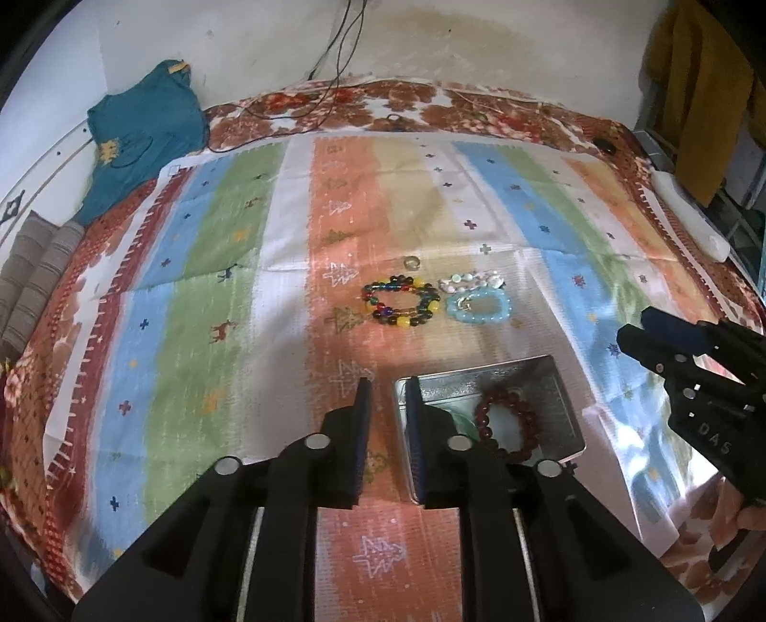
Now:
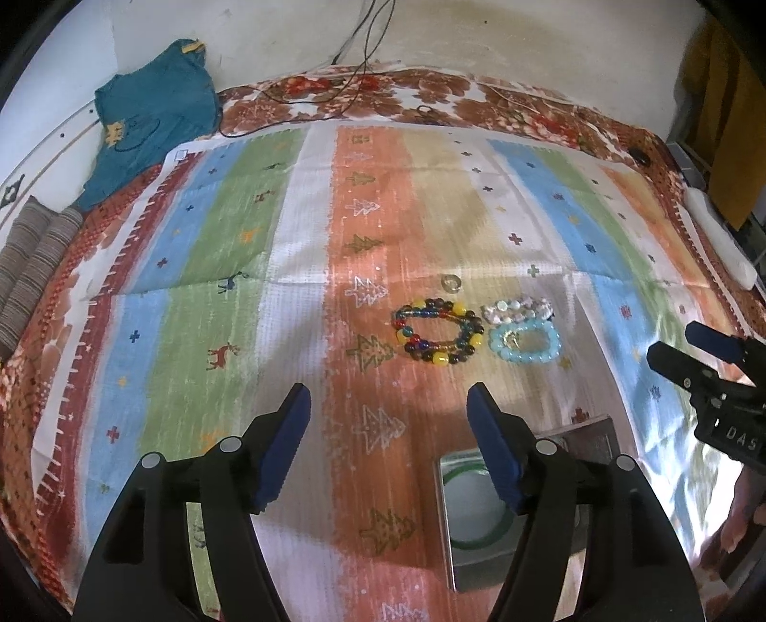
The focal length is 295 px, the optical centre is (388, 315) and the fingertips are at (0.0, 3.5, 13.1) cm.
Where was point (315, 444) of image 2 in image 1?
[298, 392]
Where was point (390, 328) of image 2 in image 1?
[361, 301]
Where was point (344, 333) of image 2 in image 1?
[323, 306]
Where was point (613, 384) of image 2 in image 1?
[566, 341]
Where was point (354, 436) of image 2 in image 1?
[332, 384]
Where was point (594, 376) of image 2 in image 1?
[546, 335]
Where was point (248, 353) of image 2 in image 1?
[244, 326]
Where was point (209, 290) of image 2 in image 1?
[209, 280]
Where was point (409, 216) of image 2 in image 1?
[377, 211]
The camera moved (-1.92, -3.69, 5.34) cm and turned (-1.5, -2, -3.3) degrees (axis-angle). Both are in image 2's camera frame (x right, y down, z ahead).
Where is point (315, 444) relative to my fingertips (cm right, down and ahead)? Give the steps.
In image 1: (298, 392)
Lens distortion: too large to triangulate
Depth by eye ≈ 19.7 cm
Right of the camera ≈ -5.4 cm
Down from the camera ≈ 9.4 cm
Offset = (right, down, depth) − fingertips = (-5.4, 9.4, 19.7) − (0.0, 3.5, 13.1) = (-5.4, 5.9, 6.6) cm
Between the fingers? no
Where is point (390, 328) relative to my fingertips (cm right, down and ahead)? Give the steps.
In image 1: (361, 301)
Lens distortion: small
Corrected for the turn = (361, 301) rotated by (1.5, 2, 3.3) degrees = (372, 292)
Disparity in y = 292 − 328 = -36 px
Pixels from centre = 292 − 315 = -23 px
Depth = (focal length × move down − pixels from centre × move ahead) ÷ disparity = (295 × (-3.69) − (-23) × 5.34) ÷ (-36) = (-1088.55 − (-122.82)) ÷ (-36) = -965.73 ÷ (-36) = 26.8 cm
Right of the camera = (x − centre x) × depth ÷ focal length = (390 − 388) × 26.8 ÷ 295 = 0.2 cm
Down from the camera = (y − centre y) × depth ÷ focal length = (328 − 315) × 26.8 ÷ 295 = 1.2 cm
Offset = (right, down, depth) − fingertips = (0.2, 1.2, 26.8) − (0.0, 3.5, 13.1) = (0.2, -2.3, 13.7) cm
Between the fingers? no
